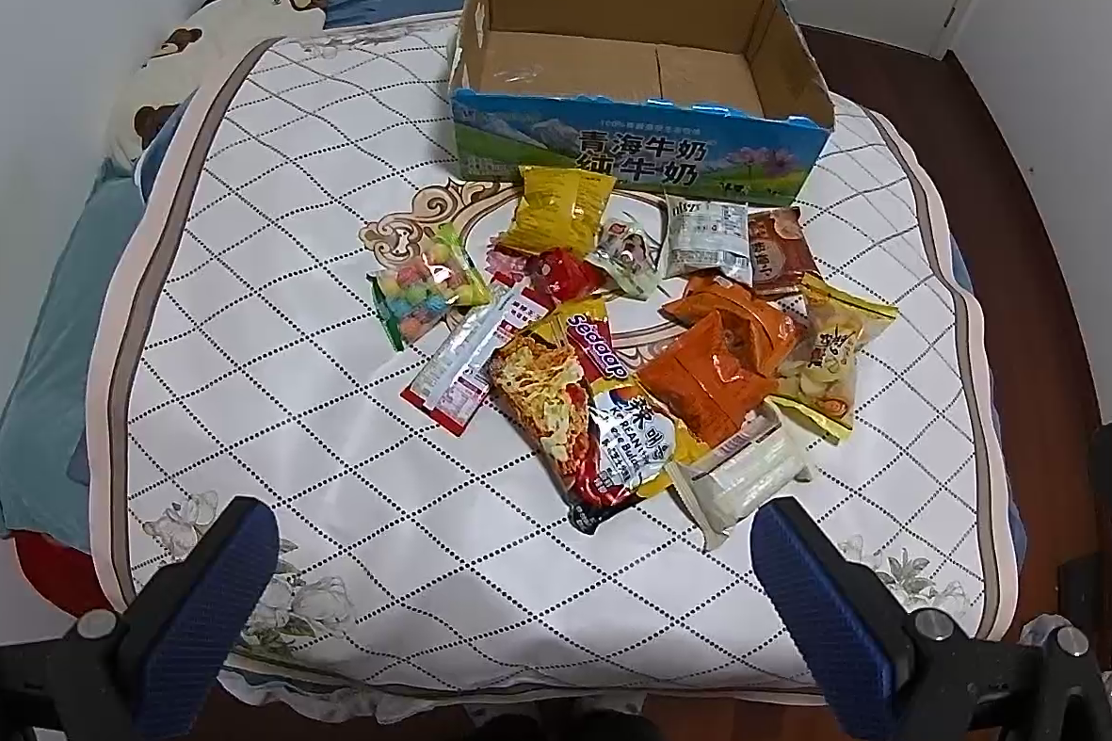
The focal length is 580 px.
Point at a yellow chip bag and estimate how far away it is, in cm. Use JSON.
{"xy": [561, 203], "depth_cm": 44.9}
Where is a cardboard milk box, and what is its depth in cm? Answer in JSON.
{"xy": [676, 81], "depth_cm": 56.3}
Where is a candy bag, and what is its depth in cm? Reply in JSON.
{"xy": [817, 378], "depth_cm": 39.5}
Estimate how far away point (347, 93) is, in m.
0.505
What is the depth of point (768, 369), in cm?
40.9
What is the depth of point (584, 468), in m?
0.389
